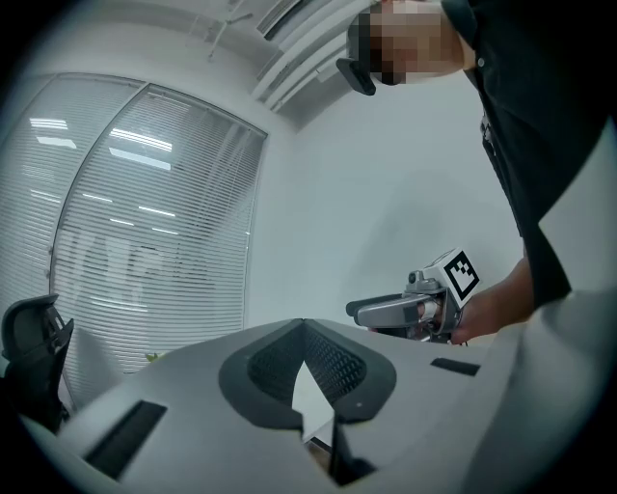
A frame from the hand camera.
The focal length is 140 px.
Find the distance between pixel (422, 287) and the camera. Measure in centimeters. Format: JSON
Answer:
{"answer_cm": 18}
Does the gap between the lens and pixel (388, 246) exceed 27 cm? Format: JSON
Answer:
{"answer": true}
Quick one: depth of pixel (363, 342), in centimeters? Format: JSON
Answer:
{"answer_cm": 7}
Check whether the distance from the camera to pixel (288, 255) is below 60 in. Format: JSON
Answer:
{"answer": true}
